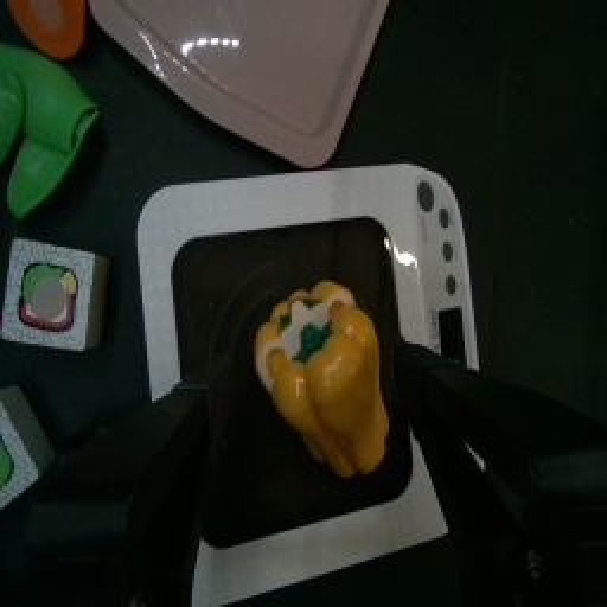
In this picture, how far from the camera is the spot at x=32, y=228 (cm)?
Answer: 18.6
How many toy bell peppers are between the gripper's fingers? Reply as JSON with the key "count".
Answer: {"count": 1}
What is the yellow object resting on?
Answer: The yellow object is on the dark panel of a white toy appliance.
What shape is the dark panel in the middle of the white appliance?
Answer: It is a rectangle with rounded corners.
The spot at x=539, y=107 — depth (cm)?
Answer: 23.8
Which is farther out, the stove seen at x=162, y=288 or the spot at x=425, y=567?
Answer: spot at x=425, y=567
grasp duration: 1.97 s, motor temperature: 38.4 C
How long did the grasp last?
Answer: The grasp lasted 1.97 s.
